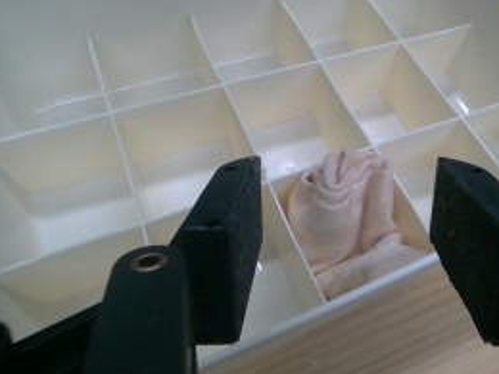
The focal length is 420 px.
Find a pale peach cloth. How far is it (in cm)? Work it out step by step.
Location: (340, 198)
Endpoints: (298, 240), (392, 198)
Apparent size = sqrt((392 - 298)**2 + (240 - 198)**2) = 103 px
Real size ~ 4.9 cm
Distance from the camera = focal length * real size / apparent size = 420 * 4.9 / 103 = 20.0 cm
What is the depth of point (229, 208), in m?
0.08
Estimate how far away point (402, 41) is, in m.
0.26
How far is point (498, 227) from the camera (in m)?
0.07
